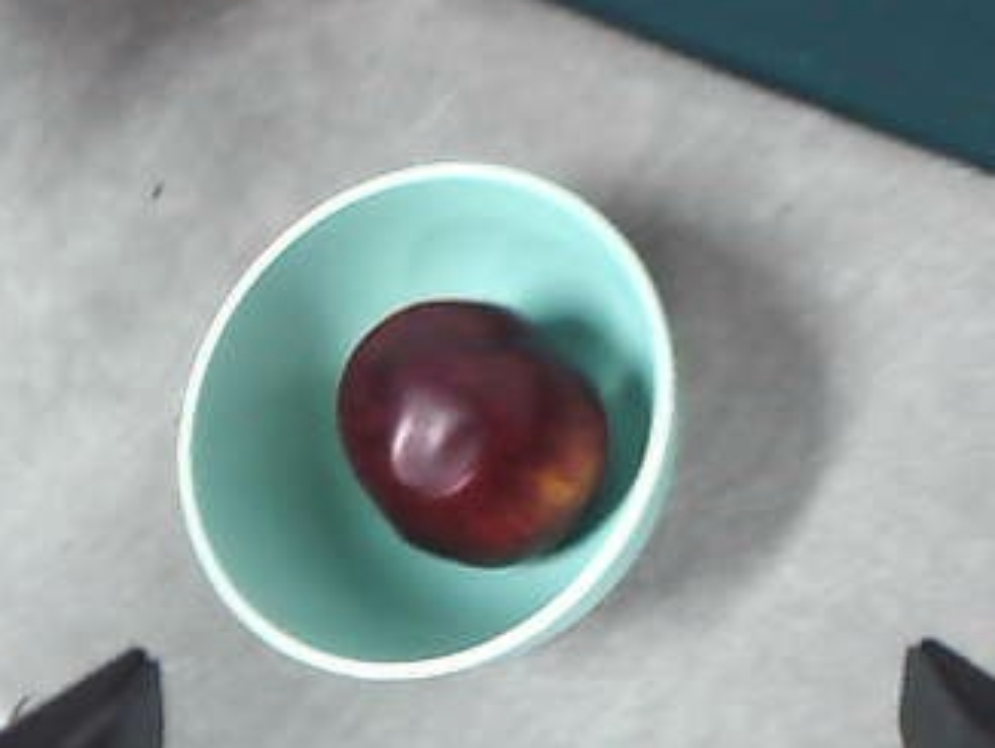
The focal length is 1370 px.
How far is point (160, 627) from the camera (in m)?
0.376
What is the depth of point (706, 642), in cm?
32.2
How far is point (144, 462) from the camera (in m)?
0.396
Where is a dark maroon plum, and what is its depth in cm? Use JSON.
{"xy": [477, 438], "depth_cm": 29.6}
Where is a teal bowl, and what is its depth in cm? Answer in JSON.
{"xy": [300, 554], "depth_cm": 33.5}
